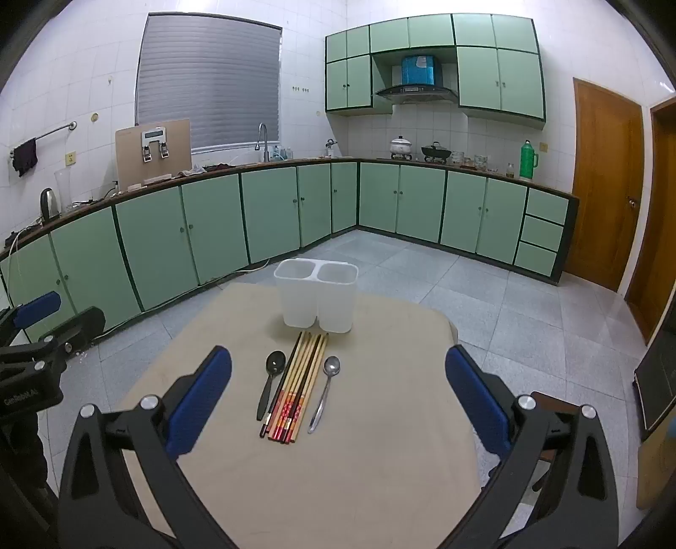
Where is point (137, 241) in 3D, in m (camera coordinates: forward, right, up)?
(1.153, -1.162, 0.202)

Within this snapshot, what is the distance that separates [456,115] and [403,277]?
1.85 metres

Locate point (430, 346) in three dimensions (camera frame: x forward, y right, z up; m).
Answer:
(0.464, 0.175, -0.135)

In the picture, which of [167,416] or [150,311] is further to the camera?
[150,311]

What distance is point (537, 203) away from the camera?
5.063ft

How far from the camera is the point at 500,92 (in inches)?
55.56

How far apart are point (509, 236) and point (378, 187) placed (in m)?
1.34

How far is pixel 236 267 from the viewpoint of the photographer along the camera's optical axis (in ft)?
5.83

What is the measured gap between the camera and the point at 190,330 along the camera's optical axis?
0.50 m

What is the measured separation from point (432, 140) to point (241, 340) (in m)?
2.74

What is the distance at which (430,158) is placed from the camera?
89.16 inches

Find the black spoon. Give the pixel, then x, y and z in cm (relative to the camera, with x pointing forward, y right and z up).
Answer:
[271, 380], at (38.8, -11.1, -16.9)

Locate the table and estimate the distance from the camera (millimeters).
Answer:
(359,486), 239 millimeters

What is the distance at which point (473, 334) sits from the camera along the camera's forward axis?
1.24m

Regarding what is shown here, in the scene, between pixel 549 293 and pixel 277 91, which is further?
pixel 277 91

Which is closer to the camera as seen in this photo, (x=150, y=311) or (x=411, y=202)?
(x=150, y=311)

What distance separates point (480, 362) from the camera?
1.05m

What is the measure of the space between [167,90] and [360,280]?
213.5 cm

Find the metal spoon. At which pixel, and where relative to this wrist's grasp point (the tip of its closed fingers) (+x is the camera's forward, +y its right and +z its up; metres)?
[325,391], offset (0.247, -0.022, -0.141)

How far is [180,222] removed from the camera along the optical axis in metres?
1.35

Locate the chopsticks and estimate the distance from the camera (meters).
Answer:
(298, 384), 0.386 meters
